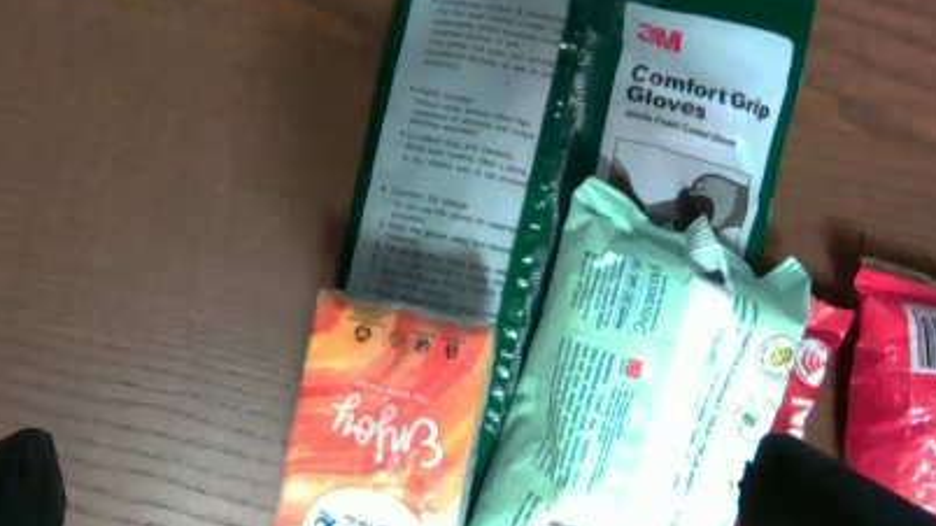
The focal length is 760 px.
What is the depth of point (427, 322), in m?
0.204
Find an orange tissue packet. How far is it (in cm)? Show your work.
Pixel: (399, 359)
Opposite edges: (294, 427), (472, 463)
Size in pixels = √((472 − 294)² + (463 − 427)²) = 182 px
Actual size ≈ 4.9 cm
Depth = focal length × actual size / size in pixels = 760 × 4.9 / 182 = 20.5 cm
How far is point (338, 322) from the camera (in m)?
0.208
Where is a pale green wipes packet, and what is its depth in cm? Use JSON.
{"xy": [667, 333], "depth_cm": 21.1}
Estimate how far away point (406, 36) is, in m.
0.245
